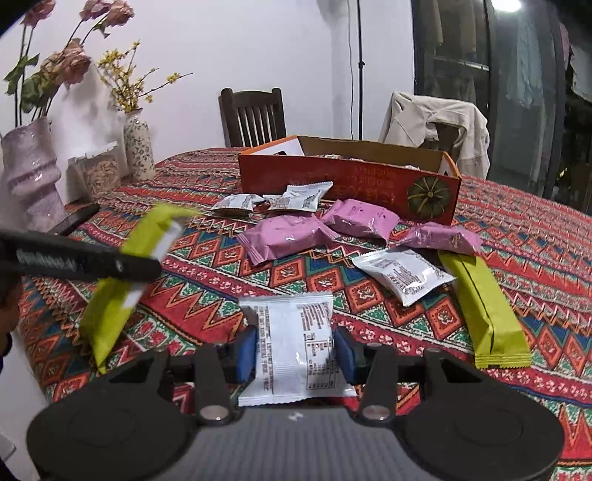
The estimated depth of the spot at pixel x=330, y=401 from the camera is 0.128 metres.
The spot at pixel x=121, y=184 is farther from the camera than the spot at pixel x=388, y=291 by 0.347 metres.
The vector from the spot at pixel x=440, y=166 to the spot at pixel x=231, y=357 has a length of 0.518 metres.
